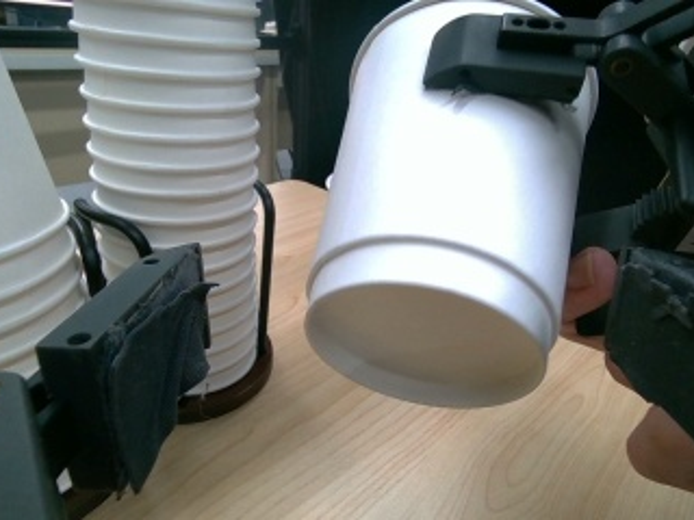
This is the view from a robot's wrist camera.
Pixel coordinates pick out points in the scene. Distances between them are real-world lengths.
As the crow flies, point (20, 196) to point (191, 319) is 13.2 cm.
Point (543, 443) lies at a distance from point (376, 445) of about 10.4 cm.
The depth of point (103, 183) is 23.4 cm.
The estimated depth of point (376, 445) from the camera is 27.9 cm.
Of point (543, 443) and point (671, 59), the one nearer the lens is point (671, 59).
